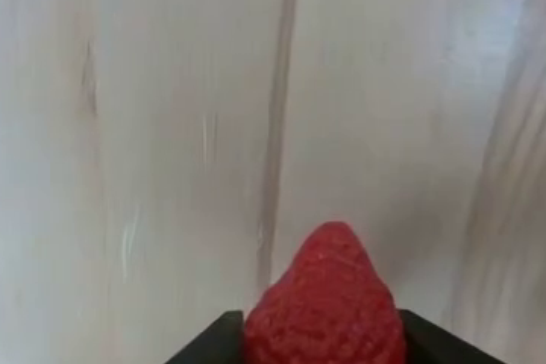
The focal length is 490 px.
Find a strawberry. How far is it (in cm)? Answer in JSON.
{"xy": [323, 325], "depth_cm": 8.2}
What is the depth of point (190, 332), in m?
0.134
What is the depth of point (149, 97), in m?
0.110
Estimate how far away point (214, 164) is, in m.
0.114
